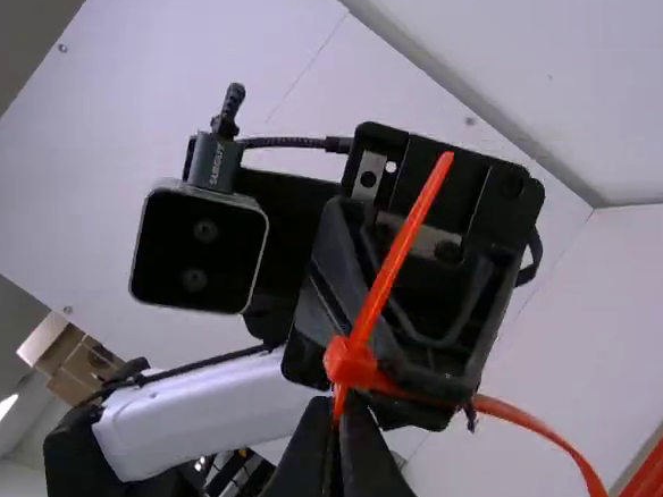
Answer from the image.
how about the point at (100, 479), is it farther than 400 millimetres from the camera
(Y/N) N
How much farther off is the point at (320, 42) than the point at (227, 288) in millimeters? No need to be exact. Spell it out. six hundred fifty-seven millimetres
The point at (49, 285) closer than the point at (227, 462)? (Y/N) Y
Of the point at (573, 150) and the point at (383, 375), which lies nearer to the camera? the point at (383, 375)
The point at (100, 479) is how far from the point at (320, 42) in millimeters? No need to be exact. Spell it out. seven hundred fifty-nine millimetres
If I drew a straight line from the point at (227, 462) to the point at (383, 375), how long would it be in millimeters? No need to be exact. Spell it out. one thousand eight hundred sixty-five millimetres
